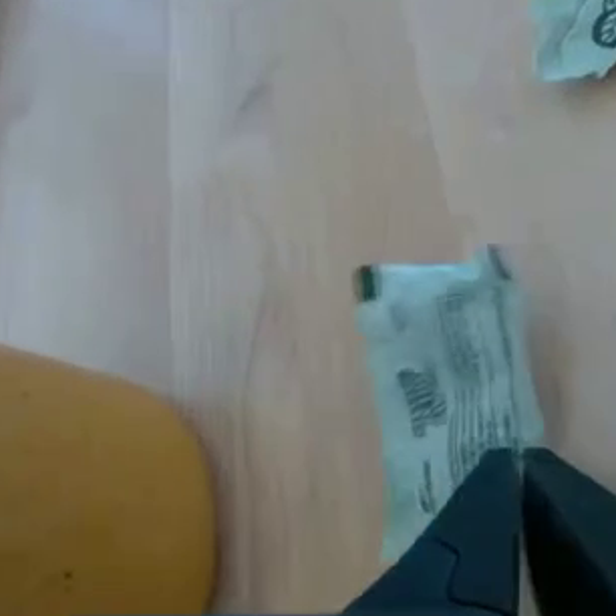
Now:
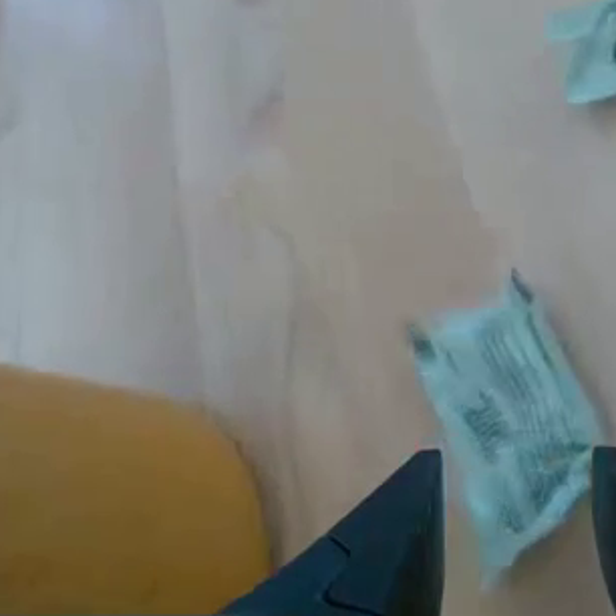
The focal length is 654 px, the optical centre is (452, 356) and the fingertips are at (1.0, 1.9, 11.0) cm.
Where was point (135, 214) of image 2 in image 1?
[125, 204]
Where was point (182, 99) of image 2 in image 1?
[178, 92]
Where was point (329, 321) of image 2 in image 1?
[295, 306]
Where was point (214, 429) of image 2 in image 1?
[179, 421]
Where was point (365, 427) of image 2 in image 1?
[319, 414]
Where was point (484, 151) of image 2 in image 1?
[459, 132]
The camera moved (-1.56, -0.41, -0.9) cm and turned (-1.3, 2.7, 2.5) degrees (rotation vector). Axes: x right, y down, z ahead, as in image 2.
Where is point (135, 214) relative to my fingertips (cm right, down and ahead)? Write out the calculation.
Match in image 1: (125, 204)
Lens distortion: small
Without the rotation = (125, 204) rotated by (1.3, -2.7, -2.5) degrees = (77, 200)
Disparity in x = 77 - 135 = -58 px
Pixels from centre = 77 - 452 = -375 px
Depth = (focal length · move right - pixels from centre · move ahead) / disparity = (654 · (-1.56) - (-375) · (-0.9)) / (-58) = (-1020.24 - 337.5) / (-58) = -1357.74 / (-58) = 23.4 cm
Right of the camera = (x - centre x) · depth / focal length = (135 - 452) · 23.4 / 654 = -11.3 cm
Down from the camera = (y - centre y) · depth / focal length = (214 - 356) · 23.4 / 654 = -5.1 cm
From the fingertips = (right, down, depth) - fingertips = (-11.3, -5.1, 23.4) - (1.0, 1.9, 11.0) = (-12.3, -7.0, 12.4) cm
Between the fingers? no
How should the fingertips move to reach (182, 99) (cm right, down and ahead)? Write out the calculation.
Match in image 1: (178, 92)
Lens distortion: small
Without the rotation = (178, 92) rotated by (1.3, -2.7, -2.5) degrees = (126, 82)
Disparity in x = 126 - 182 = -56 px
Pixels from centre = 126 - 452 = -326 px
Depth = (focal length · move right - pixels from centre · move ahead) / disparity = (654 · (-1.56) - (-326) · (-0.9)) / (-56) = (-1020.24 - 293.4) / (-56) = -1313.64 / (-56) = 23.5 cm
Right of the camera ≈ -9.8 cm
Down from the camera ≈ -9.3 cm
From the fingertips = (right, down, depth) - fingertips = (-9.8, -9.3, 23.5) - (1.0, 1.9, 11.0) = (-10.8, -11.2, 12.5) cm
Between the fingers? no
